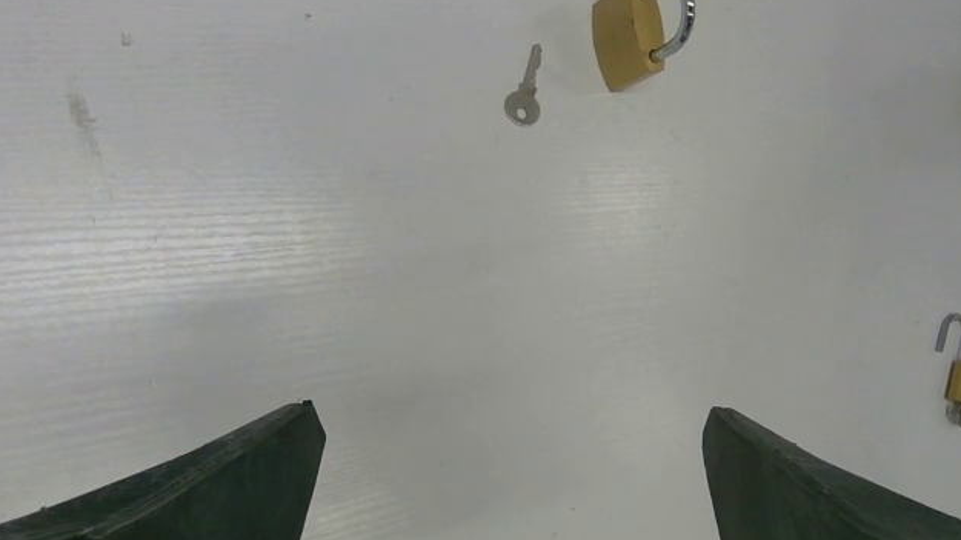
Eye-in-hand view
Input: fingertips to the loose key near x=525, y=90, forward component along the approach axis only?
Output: 24.1 cm
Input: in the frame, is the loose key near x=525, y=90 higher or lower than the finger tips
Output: higher
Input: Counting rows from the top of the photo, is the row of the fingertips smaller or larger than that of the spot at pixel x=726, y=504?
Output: smaller
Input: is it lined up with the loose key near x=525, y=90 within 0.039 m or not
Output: no
